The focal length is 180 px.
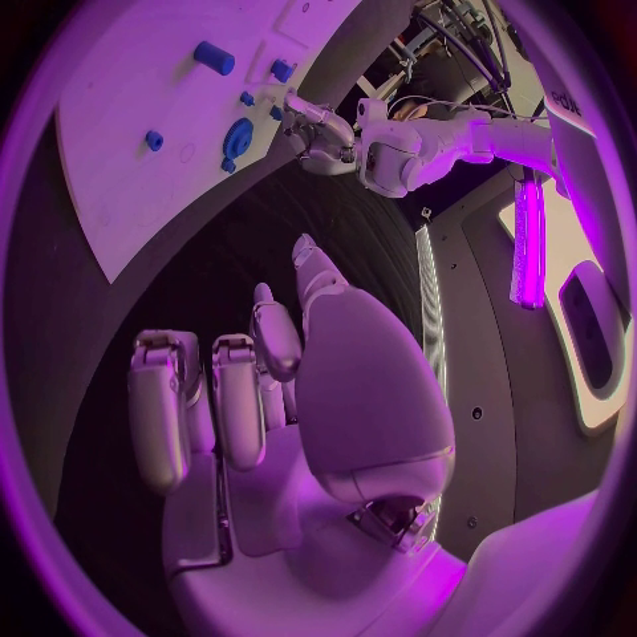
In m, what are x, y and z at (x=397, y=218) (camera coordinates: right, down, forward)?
(1.128, -1.090, 2.112)

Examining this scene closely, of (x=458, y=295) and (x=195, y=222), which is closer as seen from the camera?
(x=195, y=222)

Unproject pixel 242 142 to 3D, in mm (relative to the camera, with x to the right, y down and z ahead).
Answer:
(-111, -219, 212)

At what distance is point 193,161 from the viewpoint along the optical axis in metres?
0.168

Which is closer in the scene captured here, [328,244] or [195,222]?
[195,222]

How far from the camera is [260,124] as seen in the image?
0.242m

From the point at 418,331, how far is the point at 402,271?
1.650 ft

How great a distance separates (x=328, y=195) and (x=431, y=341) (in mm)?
1312

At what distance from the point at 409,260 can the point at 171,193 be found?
7.232ft

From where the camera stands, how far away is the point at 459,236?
5.465ft

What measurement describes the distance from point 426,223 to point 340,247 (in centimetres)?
211.9

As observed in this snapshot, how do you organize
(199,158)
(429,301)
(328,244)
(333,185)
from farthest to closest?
(429,301), (333,185), (328,244), (199,158)

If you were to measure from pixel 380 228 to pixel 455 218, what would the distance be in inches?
55.70

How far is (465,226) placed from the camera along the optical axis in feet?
5.482

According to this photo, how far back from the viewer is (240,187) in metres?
0.373

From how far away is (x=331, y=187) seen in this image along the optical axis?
4.161 feet

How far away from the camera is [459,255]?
5.112 feet

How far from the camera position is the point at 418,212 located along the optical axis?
2224 millimetres

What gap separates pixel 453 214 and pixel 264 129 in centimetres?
285.4

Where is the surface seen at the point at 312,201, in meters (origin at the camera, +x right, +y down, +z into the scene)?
(-0.009, -0.614, 1.064)

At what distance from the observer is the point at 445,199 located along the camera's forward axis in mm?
2055

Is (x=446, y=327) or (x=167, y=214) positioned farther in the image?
(x=446, y=327)

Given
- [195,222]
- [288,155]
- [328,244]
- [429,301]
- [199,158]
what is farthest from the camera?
[429,301]
